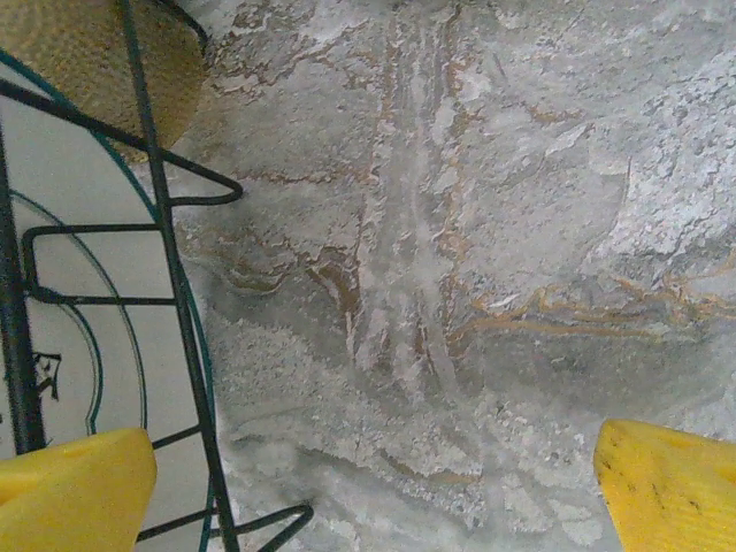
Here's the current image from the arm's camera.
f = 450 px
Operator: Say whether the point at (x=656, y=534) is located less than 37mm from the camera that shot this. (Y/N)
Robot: N
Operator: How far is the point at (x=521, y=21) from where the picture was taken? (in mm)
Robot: 157mm
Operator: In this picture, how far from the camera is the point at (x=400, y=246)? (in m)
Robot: 0.177m
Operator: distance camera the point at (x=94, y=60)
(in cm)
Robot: 17.2cm
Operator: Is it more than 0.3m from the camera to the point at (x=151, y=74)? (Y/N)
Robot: N
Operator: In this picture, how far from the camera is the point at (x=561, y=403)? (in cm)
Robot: 14.9cm
